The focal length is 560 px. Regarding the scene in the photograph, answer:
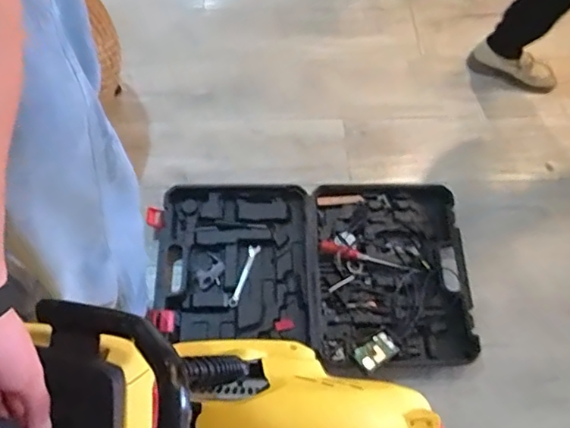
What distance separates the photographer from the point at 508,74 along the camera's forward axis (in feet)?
4.685

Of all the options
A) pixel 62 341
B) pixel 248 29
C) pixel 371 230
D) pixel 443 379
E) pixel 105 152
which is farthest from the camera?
pixel 248 29

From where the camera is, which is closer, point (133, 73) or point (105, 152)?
point (105, 152)

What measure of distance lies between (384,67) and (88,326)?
1.183 meters

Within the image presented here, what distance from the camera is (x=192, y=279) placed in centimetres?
118.3

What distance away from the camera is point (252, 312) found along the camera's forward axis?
45.90 inches

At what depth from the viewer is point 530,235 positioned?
1315mm

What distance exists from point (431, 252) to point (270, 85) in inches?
25.19

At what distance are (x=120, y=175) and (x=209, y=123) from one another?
0.810 meters

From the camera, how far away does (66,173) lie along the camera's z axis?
566 mm

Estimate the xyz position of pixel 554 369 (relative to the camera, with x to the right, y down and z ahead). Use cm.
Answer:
(59.4, 34.2, 122.5)

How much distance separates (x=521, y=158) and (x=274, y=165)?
616 mm

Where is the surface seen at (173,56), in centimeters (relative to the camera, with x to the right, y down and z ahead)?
(-31.5, -44.3, 156.4)

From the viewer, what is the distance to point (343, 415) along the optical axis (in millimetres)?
783

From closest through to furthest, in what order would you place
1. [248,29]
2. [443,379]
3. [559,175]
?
[443,379]
[559,175]
[248,29]

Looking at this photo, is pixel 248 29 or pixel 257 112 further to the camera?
pixel 248 29

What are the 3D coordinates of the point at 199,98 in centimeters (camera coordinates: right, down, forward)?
(-22.9, -31.1, 149.6)

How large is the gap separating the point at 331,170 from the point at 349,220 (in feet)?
0.475

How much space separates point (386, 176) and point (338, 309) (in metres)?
0.342

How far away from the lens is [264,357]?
2.791ft

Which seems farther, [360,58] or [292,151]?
[360,58]

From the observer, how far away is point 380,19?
61.03 inches

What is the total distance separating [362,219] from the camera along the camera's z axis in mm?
1269
